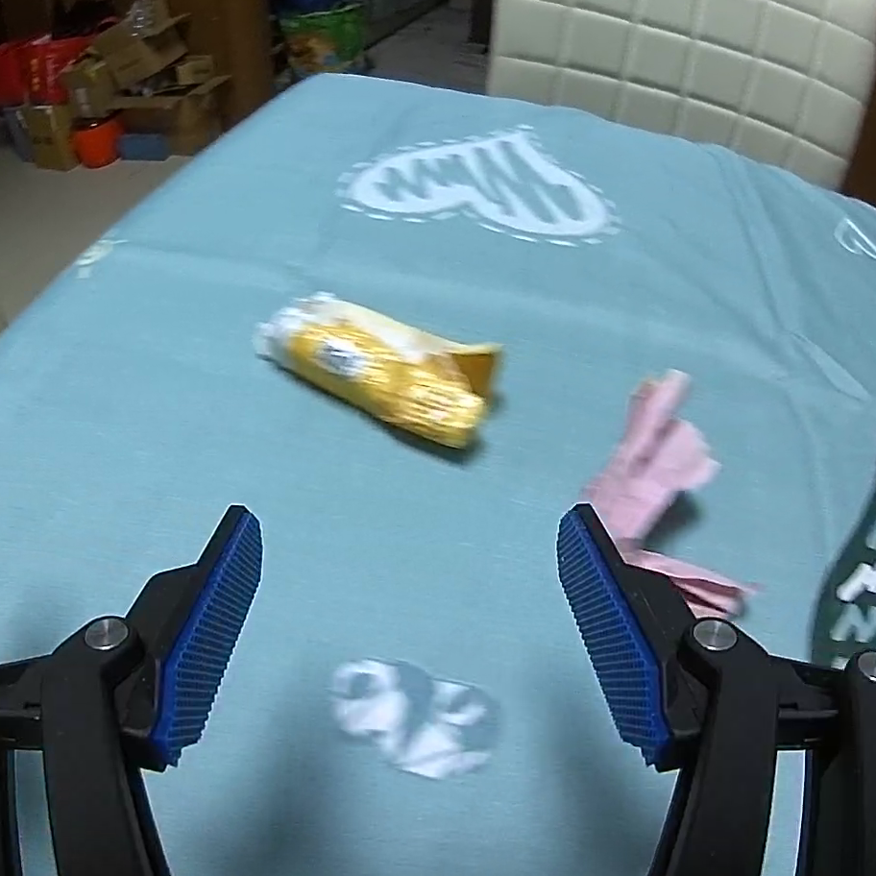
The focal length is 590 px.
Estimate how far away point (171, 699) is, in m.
0.064
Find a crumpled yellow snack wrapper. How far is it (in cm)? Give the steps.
Pixel: (383, 369)
Edges: (260, 331), (488, 403)
Span in pixels = sqrt((488 - 260)**2 + (403 - 331)**2) = 239 px
Physical span ~ 9.5 cm
Distance from the camera = focal length * physical span / span in pixels = 590 * 9.5 / 239 = 23.5 cm
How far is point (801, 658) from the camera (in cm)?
15.9
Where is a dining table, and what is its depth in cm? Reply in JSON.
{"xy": [745, 261], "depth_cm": 31.6}
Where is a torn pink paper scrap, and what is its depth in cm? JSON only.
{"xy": [664, 477], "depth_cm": 17.6}
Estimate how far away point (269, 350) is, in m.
0.241
